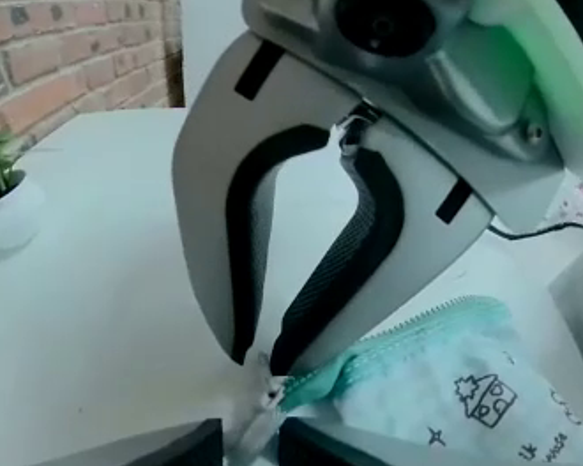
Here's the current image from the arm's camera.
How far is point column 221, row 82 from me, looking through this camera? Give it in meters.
0.087

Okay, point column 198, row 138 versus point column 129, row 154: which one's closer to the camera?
point column 198, row 138

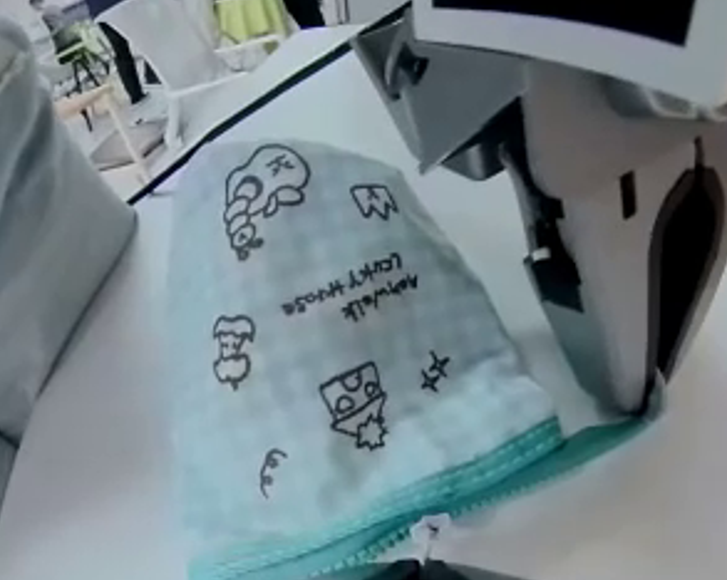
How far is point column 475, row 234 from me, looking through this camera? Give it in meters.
0.213

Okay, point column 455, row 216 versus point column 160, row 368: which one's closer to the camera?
point column 160, row 368

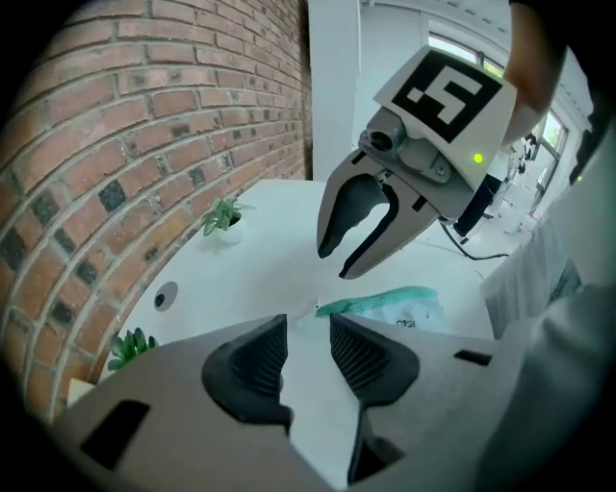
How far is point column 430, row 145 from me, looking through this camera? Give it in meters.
0.076

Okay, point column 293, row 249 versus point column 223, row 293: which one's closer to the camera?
point column 223, row 293

